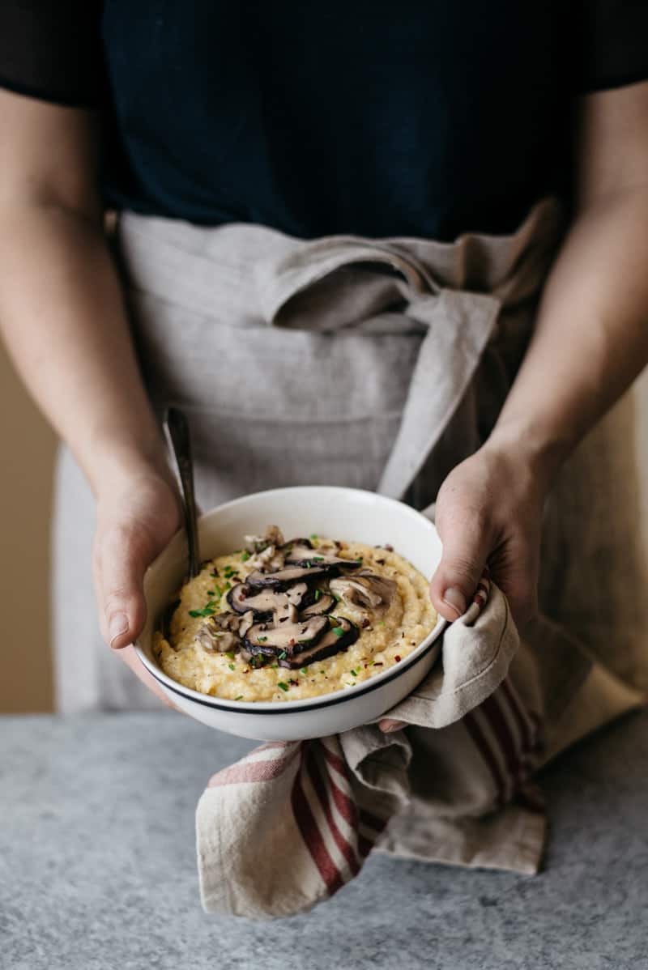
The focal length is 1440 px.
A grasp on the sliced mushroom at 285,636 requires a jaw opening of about 1.7cm.
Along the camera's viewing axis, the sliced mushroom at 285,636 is 80.8cm out.
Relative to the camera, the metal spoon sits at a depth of 93.7cm.
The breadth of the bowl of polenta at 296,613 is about 18.1cm.
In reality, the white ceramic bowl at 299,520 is 17.4cm wide.
